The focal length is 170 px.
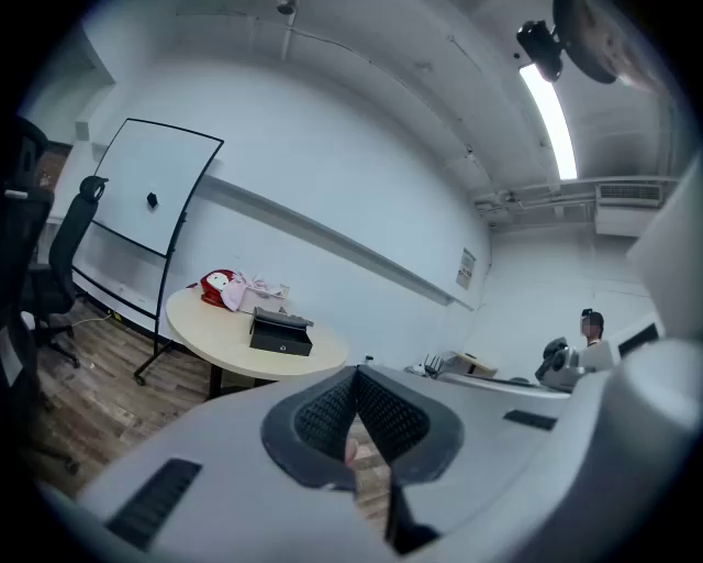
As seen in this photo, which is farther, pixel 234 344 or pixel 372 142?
pixel 372 142

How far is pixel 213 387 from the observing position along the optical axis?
2.481ft

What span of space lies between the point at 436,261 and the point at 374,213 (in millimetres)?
953

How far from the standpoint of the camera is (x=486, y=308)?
2188mm

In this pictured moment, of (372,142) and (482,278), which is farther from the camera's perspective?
(482,278)

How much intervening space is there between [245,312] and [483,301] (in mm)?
3060

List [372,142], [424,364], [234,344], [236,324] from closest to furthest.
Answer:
[234,344], [236,324], [372,142], [424,364]

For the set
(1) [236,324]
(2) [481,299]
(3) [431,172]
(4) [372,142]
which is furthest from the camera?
(2) [481,299]

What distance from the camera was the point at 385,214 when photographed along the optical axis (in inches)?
58.66

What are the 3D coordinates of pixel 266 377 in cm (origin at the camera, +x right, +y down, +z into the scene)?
(-25.6, 28.4, 41.5)

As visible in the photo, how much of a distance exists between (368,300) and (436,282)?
87.6cm

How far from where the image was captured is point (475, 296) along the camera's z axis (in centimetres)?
225.7

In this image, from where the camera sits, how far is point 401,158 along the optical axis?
1.507 meters

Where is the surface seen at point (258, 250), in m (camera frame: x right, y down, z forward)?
(-0.764, -0.254, 1.218)

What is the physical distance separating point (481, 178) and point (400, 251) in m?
1.636

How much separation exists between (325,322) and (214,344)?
43.77 inches

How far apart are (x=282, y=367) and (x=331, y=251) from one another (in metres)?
1.123

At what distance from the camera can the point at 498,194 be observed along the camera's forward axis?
168.7cm

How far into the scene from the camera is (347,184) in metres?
1.318

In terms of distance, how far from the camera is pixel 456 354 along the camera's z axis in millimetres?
2091

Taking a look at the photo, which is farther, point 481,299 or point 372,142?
point 481,299

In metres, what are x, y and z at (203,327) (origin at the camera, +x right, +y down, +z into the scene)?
(-0.544, 0.166, 0.469)

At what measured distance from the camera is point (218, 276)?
29.61 inches
